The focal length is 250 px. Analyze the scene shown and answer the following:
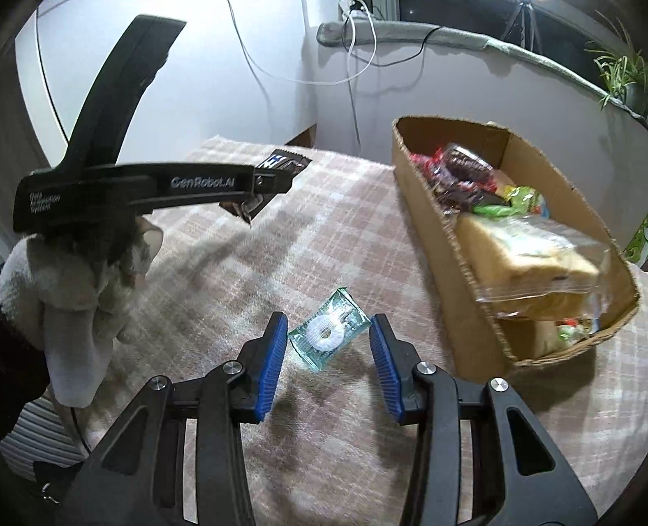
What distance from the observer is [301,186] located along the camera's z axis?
10.27 inches

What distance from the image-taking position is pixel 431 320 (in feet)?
0.514

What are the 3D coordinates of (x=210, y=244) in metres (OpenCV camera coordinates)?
(-0.106, -0.017, 0.220)

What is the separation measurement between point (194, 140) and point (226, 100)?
108 millimetres

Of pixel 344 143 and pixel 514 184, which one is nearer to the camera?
pixel 514 184

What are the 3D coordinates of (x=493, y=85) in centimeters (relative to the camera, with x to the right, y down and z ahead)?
(37.8, -39.2, 36.1)

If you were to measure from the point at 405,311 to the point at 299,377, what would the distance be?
81 millimetres

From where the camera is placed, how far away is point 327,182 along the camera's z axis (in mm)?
262

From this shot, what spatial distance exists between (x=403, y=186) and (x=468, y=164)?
71 millimetres

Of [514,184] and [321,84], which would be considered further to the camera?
[321,84]

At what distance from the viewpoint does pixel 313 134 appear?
0.726 meters

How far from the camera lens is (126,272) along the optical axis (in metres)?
0.106

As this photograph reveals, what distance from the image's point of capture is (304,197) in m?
0.249

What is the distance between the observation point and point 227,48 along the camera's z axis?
328 millimetres

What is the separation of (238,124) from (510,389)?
568mm

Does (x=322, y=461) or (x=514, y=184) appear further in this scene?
(x=514, y=184)

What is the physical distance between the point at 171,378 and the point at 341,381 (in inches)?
4.63

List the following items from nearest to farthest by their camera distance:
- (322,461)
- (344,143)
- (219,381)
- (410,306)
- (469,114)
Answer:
1. (219,381)
2. (322,461)
3. (410,306)
4. (469,114)
5. (344,143)

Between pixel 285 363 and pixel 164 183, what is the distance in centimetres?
12.1

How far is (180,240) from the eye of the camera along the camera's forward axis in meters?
0.228

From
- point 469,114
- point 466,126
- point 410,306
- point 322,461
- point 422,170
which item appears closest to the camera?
point 322,461

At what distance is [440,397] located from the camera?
62 mm

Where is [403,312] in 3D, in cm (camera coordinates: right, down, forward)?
(5.3, 3.4, 16.4)
